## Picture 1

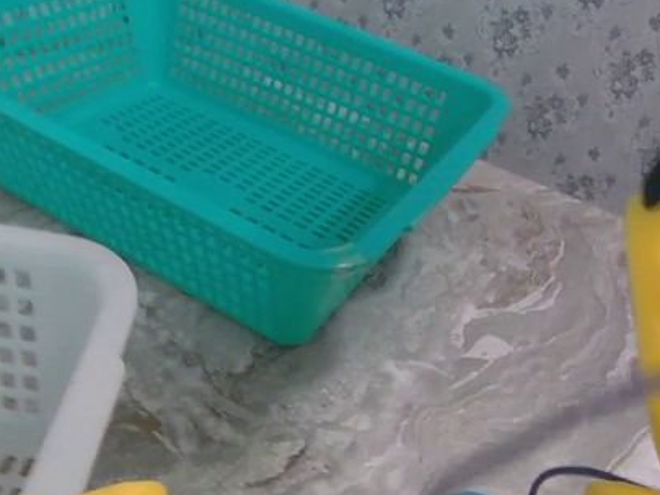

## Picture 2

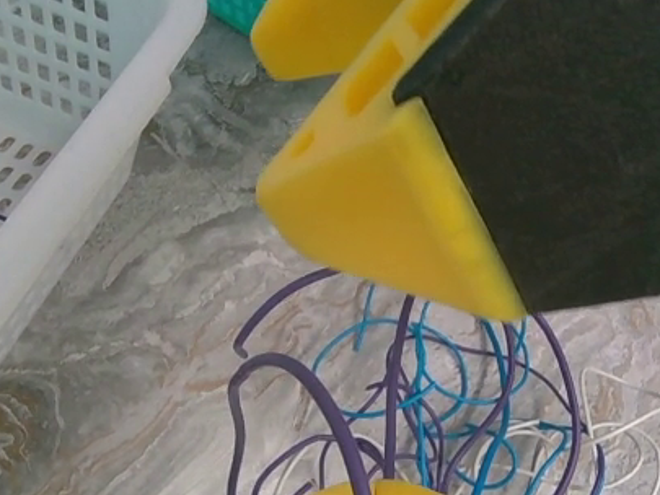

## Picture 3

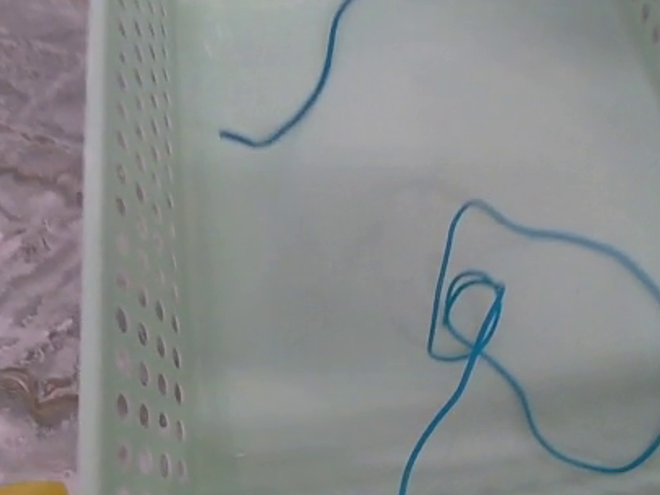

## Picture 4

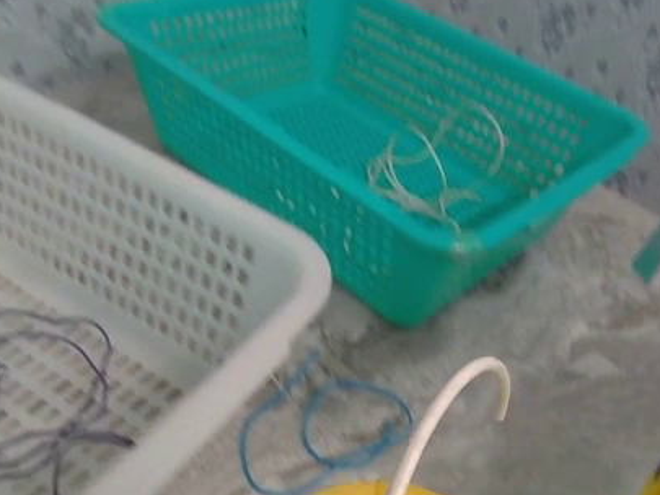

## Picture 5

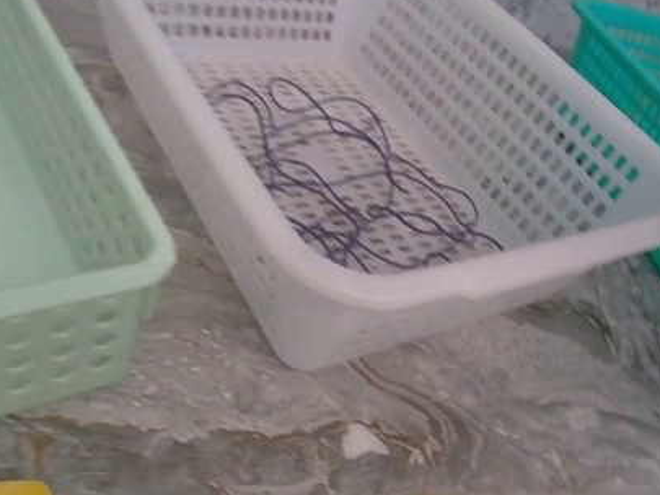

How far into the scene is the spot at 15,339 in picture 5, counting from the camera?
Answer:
It's roughly 20.8 centimeters from the lens.
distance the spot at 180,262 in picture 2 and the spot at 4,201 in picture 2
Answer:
~8.4 centimeters
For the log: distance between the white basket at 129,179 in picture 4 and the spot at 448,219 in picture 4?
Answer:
My estimate is 26.1 centimeters.
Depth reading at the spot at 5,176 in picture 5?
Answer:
The camera is 33.6 centimeters from the spot at 5,176 in picture 5.
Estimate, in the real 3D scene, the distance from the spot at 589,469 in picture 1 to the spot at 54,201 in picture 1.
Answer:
Approximately 36.3 centimeters.
